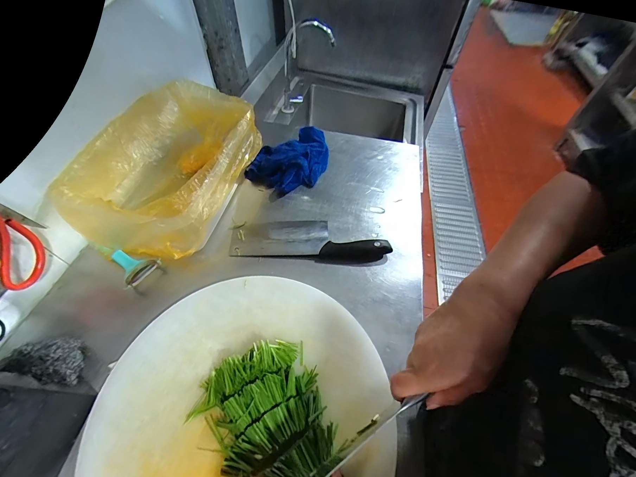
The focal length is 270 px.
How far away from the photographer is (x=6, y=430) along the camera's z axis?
0.258m

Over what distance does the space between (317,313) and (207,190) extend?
26.0 centimetres

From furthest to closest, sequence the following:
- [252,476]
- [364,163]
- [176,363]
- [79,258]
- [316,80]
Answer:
[316,80], [364,163], [79,258], [176,363], [252,476]

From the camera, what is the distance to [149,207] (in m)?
0.512

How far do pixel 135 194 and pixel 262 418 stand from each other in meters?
0.473

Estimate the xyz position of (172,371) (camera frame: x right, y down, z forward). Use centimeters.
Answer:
(-19.3, 17.6, 36.1)

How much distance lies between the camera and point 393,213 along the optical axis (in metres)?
0.566

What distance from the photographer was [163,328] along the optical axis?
403mm

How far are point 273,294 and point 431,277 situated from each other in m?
1.376

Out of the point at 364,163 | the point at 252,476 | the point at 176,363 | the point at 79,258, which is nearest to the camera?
the point at 252,476

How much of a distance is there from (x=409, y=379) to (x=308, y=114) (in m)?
1.179

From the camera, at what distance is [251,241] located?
507mm

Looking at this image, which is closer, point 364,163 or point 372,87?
point 364,163

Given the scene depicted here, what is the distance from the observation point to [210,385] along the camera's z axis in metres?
0.349

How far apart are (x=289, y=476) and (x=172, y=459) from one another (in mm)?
136

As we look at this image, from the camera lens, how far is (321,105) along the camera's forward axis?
3.896 ft

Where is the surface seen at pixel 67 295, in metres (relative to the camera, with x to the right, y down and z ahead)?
(-0.447, 0.102, 0.487)

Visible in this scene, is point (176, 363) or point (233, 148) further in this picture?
point (233, 148)

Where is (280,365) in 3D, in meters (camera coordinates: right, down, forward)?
(-0.048, 0.163, 0.352)

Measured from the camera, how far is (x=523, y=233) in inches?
10.34

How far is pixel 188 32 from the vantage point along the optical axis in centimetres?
67.5

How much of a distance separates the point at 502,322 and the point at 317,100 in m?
1.160
